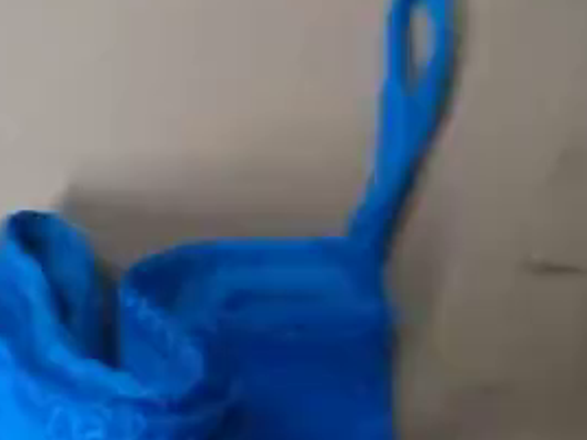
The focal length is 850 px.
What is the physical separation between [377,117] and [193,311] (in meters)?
0.05

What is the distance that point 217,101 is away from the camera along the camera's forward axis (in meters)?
0.15

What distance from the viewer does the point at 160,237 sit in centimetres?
15.2

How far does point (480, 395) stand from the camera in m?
0.16

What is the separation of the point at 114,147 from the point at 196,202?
0.02 meters

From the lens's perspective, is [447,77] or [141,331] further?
[447,77]

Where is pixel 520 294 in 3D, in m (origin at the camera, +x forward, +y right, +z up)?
(0.162, 0.040, -0.014)

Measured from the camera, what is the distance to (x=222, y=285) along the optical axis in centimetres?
13.9

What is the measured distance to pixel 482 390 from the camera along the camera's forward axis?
0.16 meters

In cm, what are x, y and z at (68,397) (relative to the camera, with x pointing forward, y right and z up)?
(11.8, -3.2, -2.6)

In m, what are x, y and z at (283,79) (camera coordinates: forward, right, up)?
(0.150, -0.002, 0.023)

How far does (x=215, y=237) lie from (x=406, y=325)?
0.127 feet

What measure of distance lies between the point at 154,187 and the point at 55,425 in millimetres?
49

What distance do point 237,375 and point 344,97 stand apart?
0.168 feet

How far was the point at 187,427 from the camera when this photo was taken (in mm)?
121

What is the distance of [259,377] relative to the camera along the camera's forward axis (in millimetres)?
138

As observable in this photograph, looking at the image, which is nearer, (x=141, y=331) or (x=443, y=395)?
(x=141, y=331)

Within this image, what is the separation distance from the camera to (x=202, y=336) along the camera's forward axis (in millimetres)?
132

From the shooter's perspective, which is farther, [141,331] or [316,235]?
[316,235]

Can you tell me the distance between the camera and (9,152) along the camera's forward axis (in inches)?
5.74

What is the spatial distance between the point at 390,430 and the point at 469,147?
51 millimetres
